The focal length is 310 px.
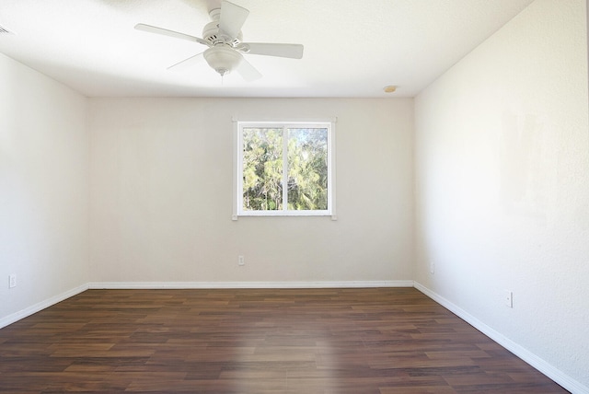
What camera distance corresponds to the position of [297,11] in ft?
7.30

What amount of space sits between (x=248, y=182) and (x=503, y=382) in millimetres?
3256

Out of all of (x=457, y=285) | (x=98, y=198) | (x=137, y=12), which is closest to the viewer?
(x=137, y=12)

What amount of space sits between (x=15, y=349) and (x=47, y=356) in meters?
0.35

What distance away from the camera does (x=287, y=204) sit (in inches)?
165

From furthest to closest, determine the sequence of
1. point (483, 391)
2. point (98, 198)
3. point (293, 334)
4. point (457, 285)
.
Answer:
point (98, 198) → point (457, 285) → point (293, 334) → point (483, 391)

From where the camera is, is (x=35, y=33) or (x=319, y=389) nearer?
(x=319, y=389)

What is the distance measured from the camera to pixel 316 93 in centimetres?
394

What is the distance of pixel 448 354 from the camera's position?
2291 mm

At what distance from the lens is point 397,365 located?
2141 mm

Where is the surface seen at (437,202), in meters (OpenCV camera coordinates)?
(1.63, 0.07, 3.53)

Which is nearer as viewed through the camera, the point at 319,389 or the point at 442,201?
the point at 319,389

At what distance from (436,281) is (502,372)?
1.51 metres

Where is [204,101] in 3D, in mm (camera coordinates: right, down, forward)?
(-1184, -1257, 4102)

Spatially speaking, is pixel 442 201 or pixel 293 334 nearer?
pixel 293 334

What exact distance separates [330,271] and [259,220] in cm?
115

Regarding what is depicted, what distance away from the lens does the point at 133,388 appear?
6.22 ft

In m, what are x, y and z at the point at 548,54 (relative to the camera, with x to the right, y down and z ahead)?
(1.65, -0.92, 2.02)

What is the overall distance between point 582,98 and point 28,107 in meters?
4.60

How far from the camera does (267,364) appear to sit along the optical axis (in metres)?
2.17

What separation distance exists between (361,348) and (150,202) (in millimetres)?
3114

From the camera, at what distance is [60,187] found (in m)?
3.59

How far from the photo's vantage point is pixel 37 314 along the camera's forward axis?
3.14 metres
